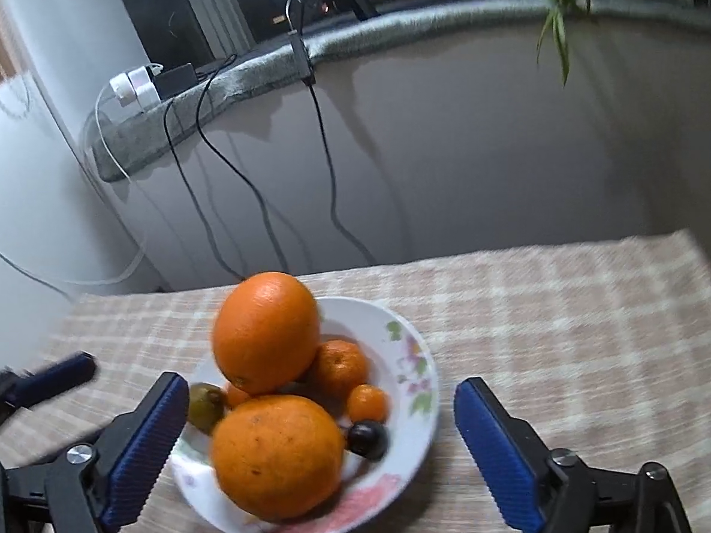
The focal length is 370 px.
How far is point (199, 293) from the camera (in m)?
0.407
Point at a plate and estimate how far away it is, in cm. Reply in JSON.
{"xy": [400, 359], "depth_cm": 22.3}
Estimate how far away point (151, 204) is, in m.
0.591
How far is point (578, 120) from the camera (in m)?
0.332
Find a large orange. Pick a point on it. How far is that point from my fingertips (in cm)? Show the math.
Where the fingertips would meet: at (322, 381), depth ≈ 12.9 cm
Large orange: at (267, 324), depth ≈ 20.0 cm
Forward = object depth - fingertip depth = 20.0 - 12.9 = 7.1 cm
Right of the fingertips ≈ -2.9 cm
Down from the fingertips ≈ -1.2 cm
Distance = √(forward² + right² + down²) = √(7.1² + (-2.9)² + (-1.2)²) = 7.8 cm
